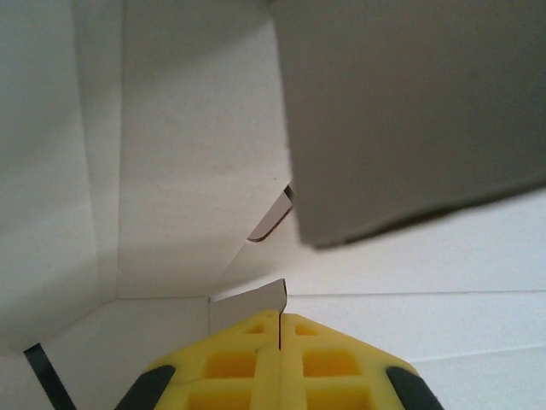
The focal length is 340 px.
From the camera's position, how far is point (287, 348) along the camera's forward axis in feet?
0.232

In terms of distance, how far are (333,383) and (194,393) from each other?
0.079ft

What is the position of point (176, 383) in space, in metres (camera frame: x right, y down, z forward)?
(-0.017, 0.031, 0.059)

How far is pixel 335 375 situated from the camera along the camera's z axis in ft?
0.238

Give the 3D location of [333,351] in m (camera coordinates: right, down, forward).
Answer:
(0.013, 0.030, 0.071)

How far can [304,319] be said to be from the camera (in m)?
0.085

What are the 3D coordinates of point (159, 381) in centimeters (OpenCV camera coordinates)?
(-2.0, 3.1, 5.9)

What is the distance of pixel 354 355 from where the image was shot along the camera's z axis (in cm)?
6.8

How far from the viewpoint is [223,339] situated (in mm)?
75

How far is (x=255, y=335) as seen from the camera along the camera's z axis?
3.05 inches

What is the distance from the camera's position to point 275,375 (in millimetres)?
61

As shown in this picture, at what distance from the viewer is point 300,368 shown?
0.064 m

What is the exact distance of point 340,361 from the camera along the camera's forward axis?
71 millimetres
